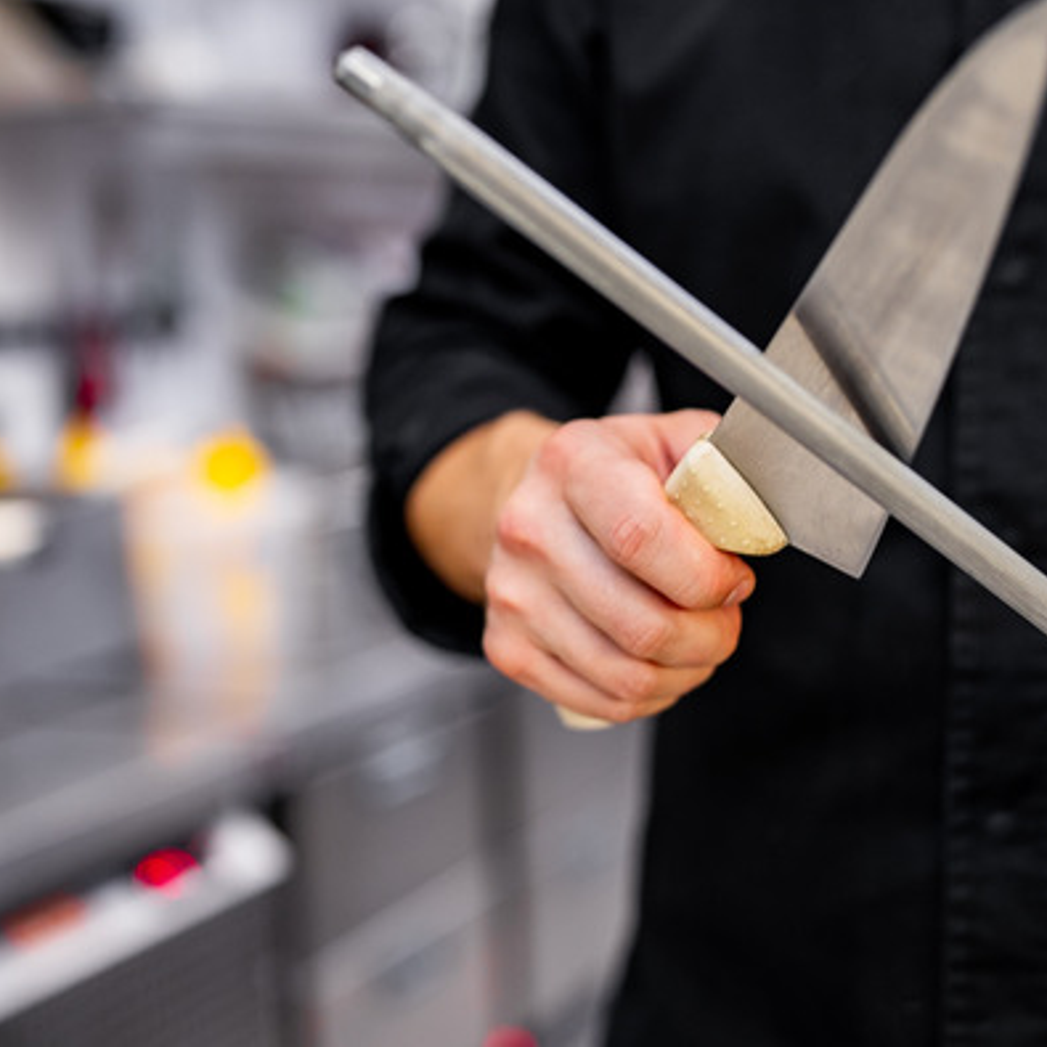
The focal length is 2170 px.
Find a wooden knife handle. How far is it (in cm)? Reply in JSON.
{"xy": [714, 520], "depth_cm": 68.6}
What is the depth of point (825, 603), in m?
0.943
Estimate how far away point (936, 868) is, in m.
0.918
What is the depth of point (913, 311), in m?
0.704
